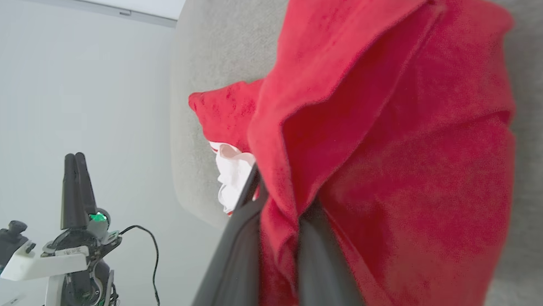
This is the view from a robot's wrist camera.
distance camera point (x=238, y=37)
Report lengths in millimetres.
332 mm, roughly.
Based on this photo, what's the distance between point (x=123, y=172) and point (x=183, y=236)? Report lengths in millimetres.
About 309 mm.
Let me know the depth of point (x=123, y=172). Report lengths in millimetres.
I'd estimate 950 mm.
